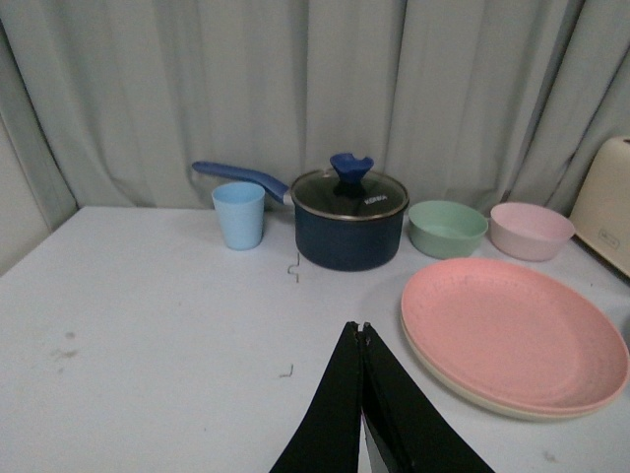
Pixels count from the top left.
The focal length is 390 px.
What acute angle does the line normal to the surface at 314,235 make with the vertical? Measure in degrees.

roughly 85°

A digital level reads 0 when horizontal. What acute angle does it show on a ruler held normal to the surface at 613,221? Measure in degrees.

roughly 1°

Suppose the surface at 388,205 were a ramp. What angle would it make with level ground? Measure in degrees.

roughly 15°

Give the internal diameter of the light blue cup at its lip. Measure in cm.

roughly 7.0 centimeters

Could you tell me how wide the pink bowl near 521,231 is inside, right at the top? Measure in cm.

roughly 11.4 centimeters

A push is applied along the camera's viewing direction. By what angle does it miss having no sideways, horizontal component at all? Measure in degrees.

roughly 58°

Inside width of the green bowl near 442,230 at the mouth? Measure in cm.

roughly 11.3 centimeters

